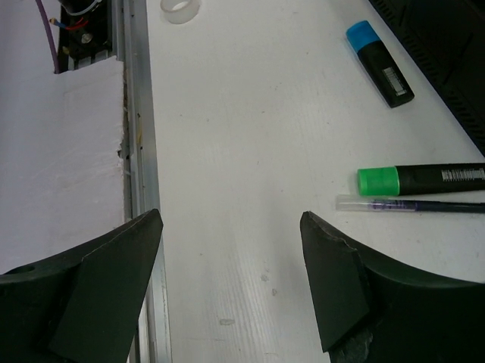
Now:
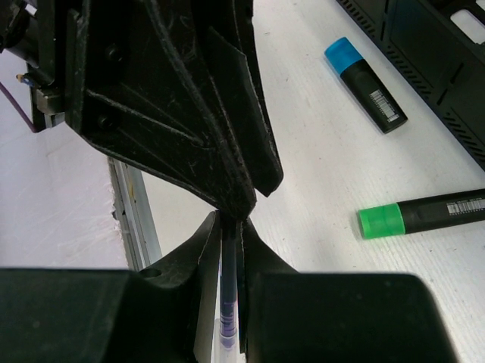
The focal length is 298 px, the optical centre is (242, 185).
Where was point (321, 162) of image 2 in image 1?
[328, 126]
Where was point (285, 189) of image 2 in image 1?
[290, 147]
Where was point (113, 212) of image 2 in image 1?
[118, 151]
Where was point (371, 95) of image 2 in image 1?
[384, 71]
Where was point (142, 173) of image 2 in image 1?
[155, 119]
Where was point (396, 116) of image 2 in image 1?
[404, 91]
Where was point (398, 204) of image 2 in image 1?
[396, 167]
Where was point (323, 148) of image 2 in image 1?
[332, 114]
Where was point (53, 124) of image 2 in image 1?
[75, 68]
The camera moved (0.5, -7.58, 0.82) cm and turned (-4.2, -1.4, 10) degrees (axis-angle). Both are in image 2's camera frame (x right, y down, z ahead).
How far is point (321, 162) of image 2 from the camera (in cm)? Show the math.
In image 1: (328, 126)
Lens distortion: small
Corrected for the turn = (328, 126) rotated by (4.2, 1.4, -10) degrees = (324, 87)
Shift in y = 87 − 162 = -75 px
Pixels from centre = 87 − 185 = -98 px
Depth = (focal length × move down − pixels from centre × move ahead) ÷ shift = (298 × (-7.58) − (-98) × 0.82) ÷ (-75) = (-2258.84 − (-80.36)) ÷ (-75) = -2178.48 ÷ (-75) = 29.0 cm
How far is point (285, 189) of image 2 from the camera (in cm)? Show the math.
In image 1: (290, 147)
Lens distortion: small
Corrected for the turn = (290, 147) rotated by (4.2, 1.4, -10) degrees = (289, 116)
Shift in y = 116 − 189 = -73 px
Pixels from centre = 116 − 185 = -69 px
Depth = (focal length × move down − pixels from centre × move ahead) ÷ shift = (298 × (-7.58) − (-69) × 0.82) ÷ (-73) = (-2258.84 − (-56.58)) ÷ (-73) = -2202.26 ÷ (-73) = 30.2 cm
